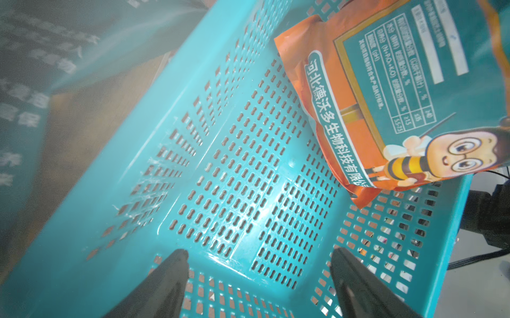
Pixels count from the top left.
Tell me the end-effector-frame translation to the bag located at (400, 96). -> right 4.1 inches, up 2.6 inches, forward 2.9 inches
